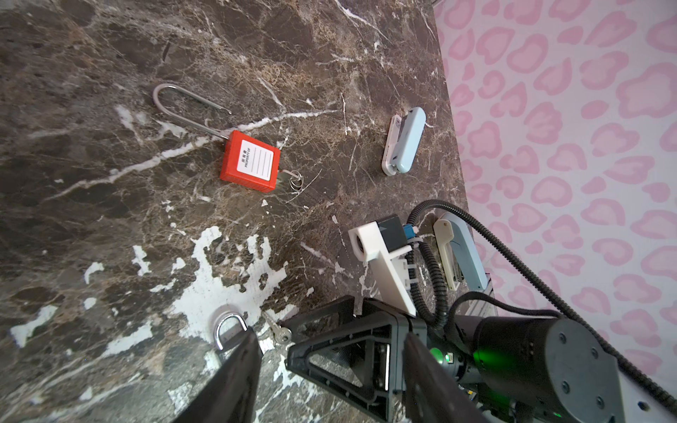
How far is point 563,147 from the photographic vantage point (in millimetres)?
533

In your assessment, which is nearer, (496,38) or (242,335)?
(242,335)

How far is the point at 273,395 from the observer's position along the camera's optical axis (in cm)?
22.5

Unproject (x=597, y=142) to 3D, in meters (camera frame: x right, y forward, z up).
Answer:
(0.563, 0.496, 0.134)

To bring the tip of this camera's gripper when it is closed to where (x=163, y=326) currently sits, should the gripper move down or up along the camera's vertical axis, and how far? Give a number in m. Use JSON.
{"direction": "down", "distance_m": 0.028}

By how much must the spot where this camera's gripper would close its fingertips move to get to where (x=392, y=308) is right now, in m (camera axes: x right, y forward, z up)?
(0.056, 0.112, -0.029)

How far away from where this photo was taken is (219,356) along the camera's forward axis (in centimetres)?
19.6

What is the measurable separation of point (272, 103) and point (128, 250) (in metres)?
0.178

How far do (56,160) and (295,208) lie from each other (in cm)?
17.7

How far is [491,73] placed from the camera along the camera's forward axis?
0.589m

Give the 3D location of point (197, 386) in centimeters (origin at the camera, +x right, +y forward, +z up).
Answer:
(-10.3, 18.5, -12.8)

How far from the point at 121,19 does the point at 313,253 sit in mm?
243

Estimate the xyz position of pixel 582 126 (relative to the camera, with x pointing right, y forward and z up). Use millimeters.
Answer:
(542, 505, 168)

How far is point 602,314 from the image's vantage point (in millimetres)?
547

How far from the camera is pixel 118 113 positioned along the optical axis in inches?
6.65

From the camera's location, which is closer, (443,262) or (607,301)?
(443,262)

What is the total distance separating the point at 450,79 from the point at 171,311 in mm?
774

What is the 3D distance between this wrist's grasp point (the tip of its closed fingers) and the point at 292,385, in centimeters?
18.7

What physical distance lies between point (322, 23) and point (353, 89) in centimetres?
8.6

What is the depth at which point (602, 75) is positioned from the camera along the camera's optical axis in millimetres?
471

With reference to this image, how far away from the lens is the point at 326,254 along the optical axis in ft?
0.933

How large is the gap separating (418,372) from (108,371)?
0.194 m

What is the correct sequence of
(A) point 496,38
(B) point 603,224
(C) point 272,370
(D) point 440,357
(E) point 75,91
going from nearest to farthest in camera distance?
(E) point 75,91
(D) point 440,357
(C) point 272,370
(B) point 603,224
(A) point 496,38

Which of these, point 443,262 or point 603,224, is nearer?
point 443,262

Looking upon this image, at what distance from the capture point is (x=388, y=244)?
0.710 ft

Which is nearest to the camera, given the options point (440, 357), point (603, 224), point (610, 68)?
point (440, 357)

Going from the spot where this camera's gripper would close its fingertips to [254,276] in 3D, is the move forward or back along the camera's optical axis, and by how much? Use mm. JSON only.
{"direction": "forward", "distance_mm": 129}
